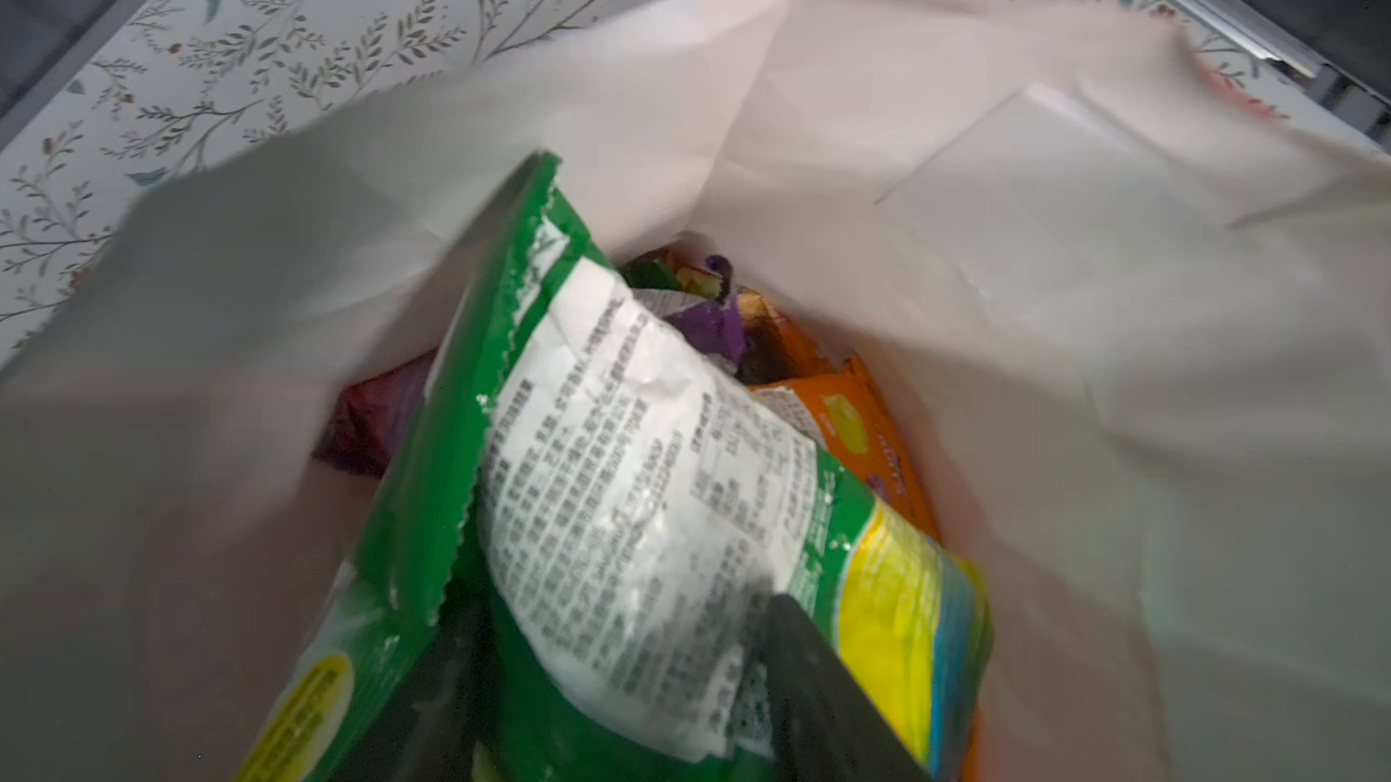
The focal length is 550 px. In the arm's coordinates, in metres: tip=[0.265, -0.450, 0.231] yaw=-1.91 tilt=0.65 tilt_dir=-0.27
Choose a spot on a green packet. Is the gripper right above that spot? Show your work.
Green packet: pixel (642, 495)
Where the gripper would land: (624, 625)
Offset right in the image ≈ 0.004 m
Offset up in the image ≈ 0.023 m
Image right, in the arm's axes = (cos(yaw), sin(yaw)) = (cos(-1.91), sin(-1.91)) = (-0.333, -0.943)
Image up, in the arm's axes = (-sin(yaw), cos(yaw)) = (0.943, -0.333)
Move = offset right × image right + offset up × image up = 0.004 × (-0.333, -0.943) + 0.023 × (0.943, -0.333) = (0.020, -0.011) m
Target = tip + move = (0.265, -0.450) + (0.020, -0.011) = (0.285, -0.461) m
Length of the move = √(0.020² + (-0.011)²) = 0.023 m
Lined up (within 0.02 m)? 0.023 ≥ 0.02, so no
